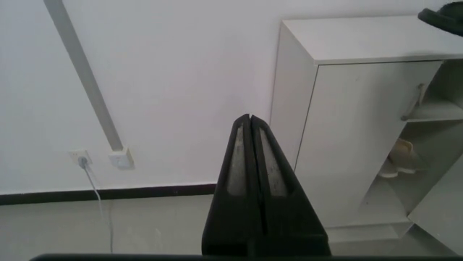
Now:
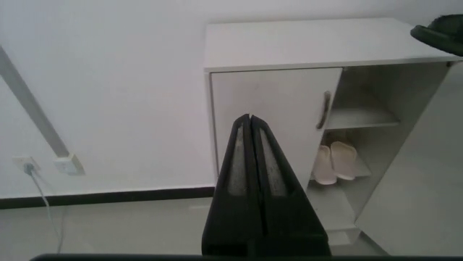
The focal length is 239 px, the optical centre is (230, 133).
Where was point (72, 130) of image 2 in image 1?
[131, 124]
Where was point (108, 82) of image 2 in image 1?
[174, 77]
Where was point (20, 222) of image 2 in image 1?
[71, 215]
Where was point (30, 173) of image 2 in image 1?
[84, 167]
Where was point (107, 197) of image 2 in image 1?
[153, 191]
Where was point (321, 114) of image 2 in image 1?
[410, 106]
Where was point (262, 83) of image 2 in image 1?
[365, 76]
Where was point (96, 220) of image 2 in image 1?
[144, 213]
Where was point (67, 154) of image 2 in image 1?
[121, 149]
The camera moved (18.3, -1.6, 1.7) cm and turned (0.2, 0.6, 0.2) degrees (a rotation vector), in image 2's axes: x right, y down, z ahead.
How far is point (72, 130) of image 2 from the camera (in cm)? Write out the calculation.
In image 1: (131, 124)
Lens distortion: small
Without the rotation = (131, 124) rotated by (-0.2, -0.6, -0.2) degrees = (128, 125)
Shift in x = 128 - 72 = 56 px
Pixels from centre = 128 - 230 = -102 px
Depth = (focal length * move right - pixels from centre * move ahead) / shift = (239 * 18.3 - (-102) * 1.7) / 56 = (4373.7 - (-173.4)) / 56 = 4547.1 / 56 = 81.2 cm
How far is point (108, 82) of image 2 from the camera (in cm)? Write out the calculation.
In image 1: (174, 77)
Lens distortion: small
Without the rotation = (174, 77) rotated by (-0.2, -0.6, -0.2) degrees = (171, 78)
Shift in x = 171 - 108 = 63 px
Pixels from centre = 171 - 230 = -59 px
Depth = (focal length * move right - pixels from centre * move ahead) / shift = (239 * 18.3 - (-59) * 1.7) / 63 = (4373.7 - (-100.3)) / 63 = 4474 / 63 = 71.0 cm
